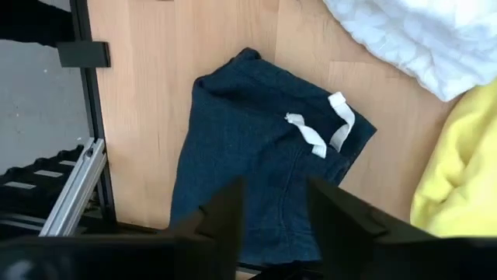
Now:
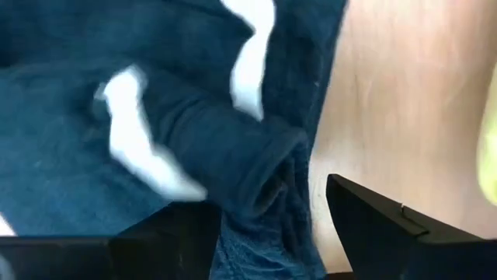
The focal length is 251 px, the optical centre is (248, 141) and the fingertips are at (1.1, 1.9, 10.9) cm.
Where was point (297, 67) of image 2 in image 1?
[350, 146]
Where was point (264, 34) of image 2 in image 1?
[349, 126]
